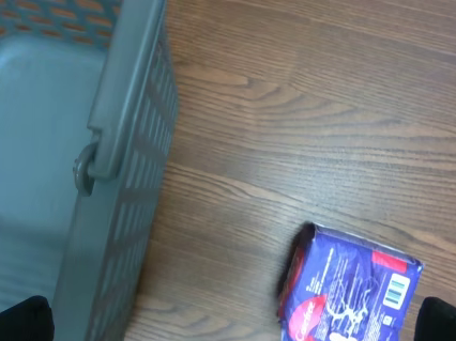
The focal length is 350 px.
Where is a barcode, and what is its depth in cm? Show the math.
Location: (399, 283)
Endpoints: (391, 307), (401, 276)
Apparent size = √((401 - 391)² + (307 - 276)²) = 33 px
Actual size ≈ 3.3 cm
Distance = focal length · actual size / apparent size = 350 · 3.3 / 33 = 35.0 cm
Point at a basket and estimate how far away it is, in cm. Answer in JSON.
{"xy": [16, 226], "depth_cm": 41.3}
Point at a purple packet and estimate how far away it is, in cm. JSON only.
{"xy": [351, 279], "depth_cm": 34.7}
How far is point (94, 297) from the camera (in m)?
0.144
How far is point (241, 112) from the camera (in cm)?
41.6
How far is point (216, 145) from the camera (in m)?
0.415
